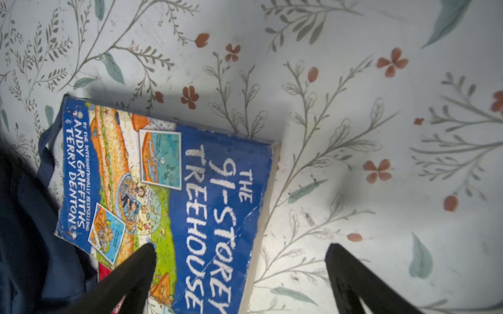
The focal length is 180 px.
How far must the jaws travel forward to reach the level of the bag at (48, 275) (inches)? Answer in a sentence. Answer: Only counting the approach direction, the bag at (48, 275) is forward of the fingertip plane by 3in.
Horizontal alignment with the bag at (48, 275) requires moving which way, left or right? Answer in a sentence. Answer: Compared with the jaws, the bag at (48, 275) is off to the left.
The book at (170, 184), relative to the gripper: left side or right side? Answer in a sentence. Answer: With the gripper as reference, the book at (170, 184) sits to the left.
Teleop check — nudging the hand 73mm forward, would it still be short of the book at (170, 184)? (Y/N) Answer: N.
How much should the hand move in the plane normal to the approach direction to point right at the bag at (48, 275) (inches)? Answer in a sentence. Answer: To line the gripper up with the bag at (48, 275) in its own frame, it should move 10in left and 6in down.
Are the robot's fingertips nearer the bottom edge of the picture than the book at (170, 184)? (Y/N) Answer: Y.
